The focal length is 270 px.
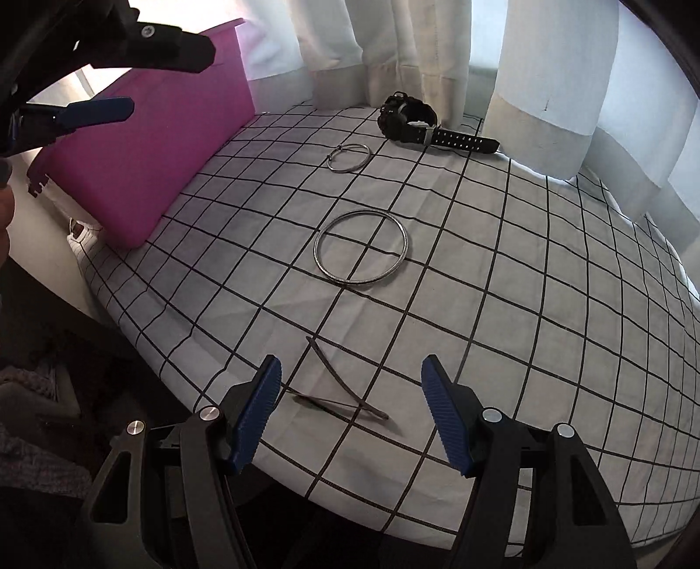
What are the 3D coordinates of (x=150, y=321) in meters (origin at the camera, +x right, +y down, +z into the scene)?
(-0.182, 0.021, 0.193)

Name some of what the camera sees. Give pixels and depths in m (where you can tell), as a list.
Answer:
- bangle [361,247]
- hairpins [336,375]: 0.163 m

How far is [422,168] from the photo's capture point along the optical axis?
0.24 meters

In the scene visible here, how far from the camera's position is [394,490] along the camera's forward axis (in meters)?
0.12

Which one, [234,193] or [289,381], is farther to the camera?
[234,193]

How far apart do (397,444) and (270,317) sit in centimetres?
12.0

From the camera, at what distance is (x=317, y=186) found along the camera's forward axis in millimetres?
243

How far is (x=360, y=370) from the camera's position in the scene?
163 mm

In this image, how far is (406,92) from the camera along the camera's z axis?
27.8 centimetres

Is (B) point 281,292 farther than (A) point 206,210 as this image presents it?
No

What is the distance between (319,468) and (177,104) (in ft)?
1.27

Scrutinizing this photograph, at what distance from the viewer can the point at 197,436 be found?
6.2 cm

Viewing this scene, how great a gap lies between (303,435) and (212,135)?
381mm

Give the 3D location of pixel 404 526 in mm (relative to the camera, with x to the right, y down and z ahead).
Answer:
(29, 127, 108)

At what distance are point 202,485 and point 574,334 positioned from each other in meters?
0.23

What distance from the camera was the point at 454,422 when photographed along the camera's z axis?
7.7 cm

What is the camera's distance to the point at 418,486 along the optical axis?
0.401 ft
